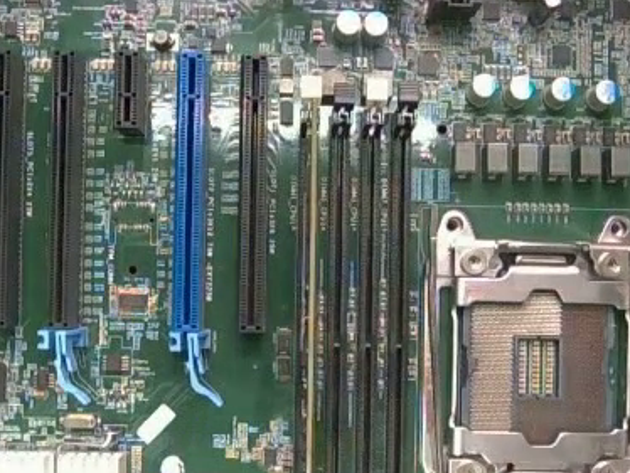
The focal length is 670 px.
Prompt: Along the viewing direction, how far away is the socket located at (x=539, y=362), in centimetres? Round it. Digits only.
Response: 22

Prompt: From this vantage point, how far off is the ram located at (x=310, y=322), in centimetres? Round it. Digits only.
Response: 22

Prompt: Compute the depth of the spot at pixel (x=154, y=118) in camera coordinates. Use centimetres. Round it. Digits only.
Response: 23

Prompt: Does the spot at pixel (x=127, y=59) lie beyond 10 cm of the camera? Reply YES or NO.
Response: YES

